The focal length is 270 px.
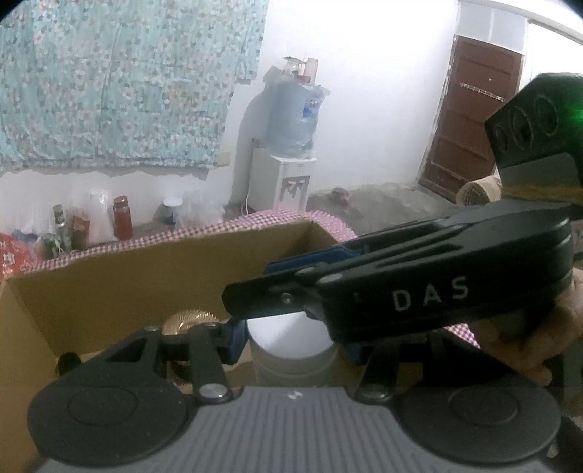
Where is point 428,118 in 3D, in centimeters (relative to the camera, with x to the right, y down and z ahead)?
(136.6, -124.4, 224.6)

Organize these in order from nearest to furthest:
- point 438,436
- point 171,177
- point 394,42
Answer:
point 438,436
point 171,177
point 394,42

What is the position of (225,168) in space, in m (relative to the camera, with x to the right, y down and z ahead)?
(-0.376, -0.416, 1.448)

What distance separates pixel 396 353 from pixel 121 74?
130.7 centimetres

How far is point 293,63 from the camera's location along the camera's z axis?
1.222 metres

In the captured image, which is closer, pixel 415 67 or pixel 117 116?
pixel 117 116

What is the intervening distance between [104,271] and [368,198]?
2.156m

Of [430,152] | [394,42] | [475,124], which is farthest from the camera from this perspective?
[430,152]

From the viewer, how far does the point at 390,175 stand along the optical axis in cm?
232.8

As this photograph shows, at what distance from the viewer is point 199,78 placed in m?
1.064

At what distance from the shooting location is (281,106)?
50.88 inches

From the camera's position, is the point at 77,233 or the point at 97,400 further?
the point at 77,233

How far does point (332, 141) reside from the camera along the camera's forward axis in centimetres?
172.7

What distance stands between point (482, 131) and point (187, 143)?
265.8 cm

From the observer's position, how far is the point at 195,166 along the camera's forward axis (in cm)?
132.2

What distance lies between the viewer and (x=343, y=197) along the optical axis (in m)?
2.023

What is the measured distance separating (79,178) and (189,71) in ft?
2.363

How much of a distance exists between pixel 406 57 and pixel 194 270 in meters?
2.322

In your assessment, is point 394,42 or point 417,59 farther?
point 417,59

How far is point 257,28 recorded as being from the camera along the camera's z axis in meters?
1.065

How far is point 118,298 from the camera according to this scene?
0.209 metres

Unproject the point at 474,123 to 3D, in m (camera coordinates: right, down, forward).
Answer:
(1.857, -1.210, 2.086)

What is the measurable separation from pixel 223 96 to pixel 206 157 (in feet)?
1.108
